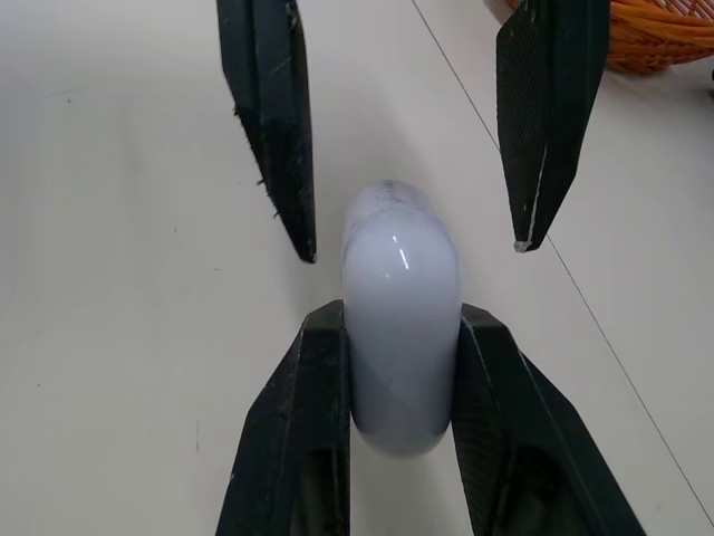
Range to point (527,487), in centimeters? It's about 6.3 centimeters away.
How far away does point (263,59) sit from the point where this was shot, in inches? 2.9 inches or so.
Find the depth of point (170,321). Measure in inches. It's about 7.5 inches away.
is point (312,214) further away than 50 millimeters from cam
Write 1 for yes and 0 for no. 1
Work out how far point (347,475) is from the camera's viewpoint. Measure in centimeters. Somewhere near 6.3 centimeters.
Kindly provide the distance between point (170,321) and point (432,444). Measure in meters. Just about 0.145 meters.
